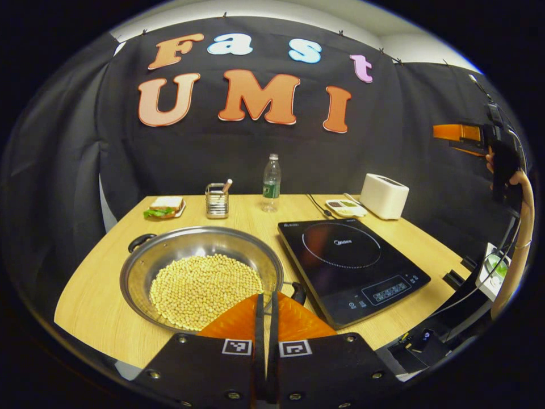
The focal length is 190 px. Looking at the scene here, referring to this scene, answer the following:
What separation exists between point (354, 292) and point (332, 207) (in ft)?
1.528

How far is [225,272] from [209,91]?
84.2cm

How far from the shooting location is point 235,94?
687 mm

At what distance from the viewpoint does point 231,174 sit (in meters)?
0.876

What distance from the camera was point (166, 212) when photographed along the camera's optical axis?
530mm

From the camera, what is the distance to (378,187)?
25.75 inches

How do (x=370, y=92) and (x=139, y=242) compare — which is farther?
(x=370, y=92)

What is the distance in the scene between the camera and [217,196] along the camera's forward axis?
58.5 centimetres

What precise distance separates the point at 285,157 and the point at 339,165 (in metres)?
0.310

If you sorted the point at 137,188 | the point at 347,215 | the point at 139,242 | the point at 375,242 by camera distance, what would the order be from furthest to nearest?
the point at 137,188 → the point at 347,215 → the point at 375,242 → the point at 139,242

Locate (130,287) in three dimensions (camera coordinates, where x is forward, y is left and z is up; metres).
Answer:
(0.197, 0.230, -0.154)

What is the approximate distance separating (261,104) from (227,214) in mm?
598

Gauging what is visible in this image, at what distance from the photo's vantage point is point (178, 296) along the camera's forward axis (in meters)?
0.261

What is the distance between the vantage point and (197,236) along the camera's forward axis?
0.374 metres

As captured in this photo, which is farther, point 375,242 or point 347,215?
point 347,215

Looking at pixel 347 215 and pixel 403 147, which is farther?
pixel 403 147

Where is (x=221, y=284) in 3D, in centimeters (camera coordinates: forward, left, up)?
(31.2, 9.8, -17.8)

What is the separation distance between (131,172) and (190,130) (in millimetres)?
421

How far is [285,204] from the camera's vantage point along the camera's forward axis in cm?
74.8

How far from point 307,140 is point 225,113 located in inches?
16.88

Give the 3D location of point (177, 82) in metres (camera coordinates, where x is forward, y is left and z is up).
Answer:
(0.585, 0.438, 0.663)

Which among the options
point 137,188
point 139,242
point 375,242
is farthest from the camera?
point 137,188

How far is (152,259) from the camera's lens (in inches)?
11.71
